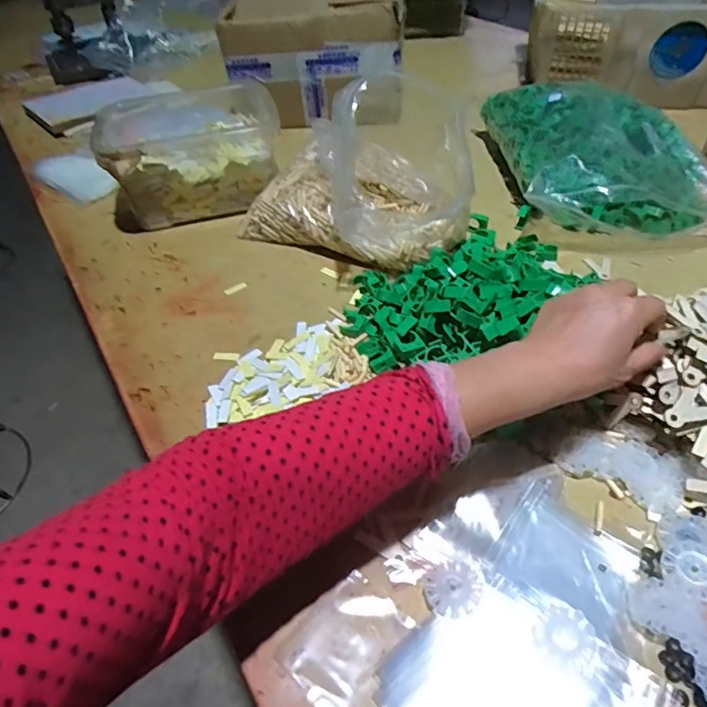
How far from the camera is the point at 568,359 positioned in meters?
0.36

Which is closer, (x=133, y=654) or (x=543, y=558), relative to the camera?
(x=133, y=654)

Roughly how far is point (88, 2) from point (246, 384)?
1.22 m

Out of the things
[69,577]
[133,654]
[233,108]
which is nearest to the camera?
[69,577]

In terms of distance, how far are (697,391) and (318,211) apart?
43.8 centimetres

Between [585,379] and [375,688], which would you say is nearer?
[375,688]

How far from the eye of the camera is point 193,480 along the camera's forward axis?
0.871 ft

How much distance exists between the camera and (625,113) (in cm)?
68.2

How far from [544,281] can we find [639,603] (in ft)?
0.92

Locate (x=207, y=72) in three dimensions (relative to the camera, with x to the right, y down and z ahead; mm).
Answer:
(-353, -680, 1245)

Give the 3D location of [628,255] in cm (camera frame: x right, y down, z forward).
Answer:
(34.1, -12.2, 63.6)

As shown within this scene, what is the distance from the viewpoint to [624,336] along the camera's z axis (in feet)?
1.21

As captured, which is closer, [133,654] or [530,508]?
[133,654]

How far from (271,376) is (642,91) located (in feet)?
2.71

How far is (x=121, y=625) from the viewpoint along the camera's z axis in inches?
8.31

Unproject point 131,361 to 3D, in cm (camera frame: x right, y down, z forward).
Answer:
(-23.6, 0.8, 54.6)

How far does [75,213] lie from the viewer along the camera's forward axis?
0.76 m

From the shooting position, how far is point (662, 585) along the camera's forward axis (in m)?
0.35

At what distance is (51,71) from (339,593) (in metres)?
1.33

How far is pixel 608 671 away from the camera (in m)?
0.32

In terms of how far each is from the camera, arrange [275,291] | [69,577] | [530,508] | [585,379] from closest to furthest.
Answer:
[69,577] < [585,379] < [530,508] < [275,291]

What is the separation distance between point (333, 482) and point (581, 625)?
0.652 ft

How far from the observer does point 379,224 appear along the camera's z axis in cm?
62.1
